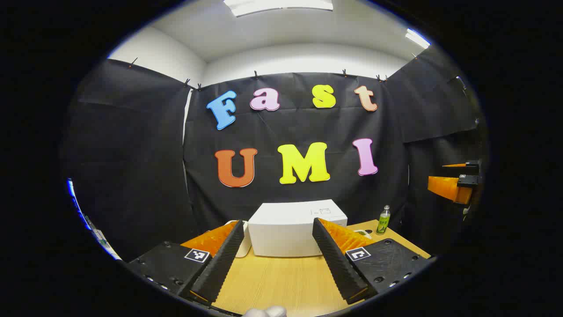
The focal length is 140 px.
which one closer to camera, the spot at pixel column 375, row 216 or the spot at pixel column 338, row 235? The spot at pixel column 338, row 235
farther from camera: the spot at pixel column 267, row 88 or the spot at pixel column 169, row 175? The spot at pixel column 267, row 88
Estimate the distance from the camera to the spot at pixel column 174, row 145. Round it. 0.86 m
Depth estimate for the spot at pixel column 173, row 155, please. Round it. 0.84 m
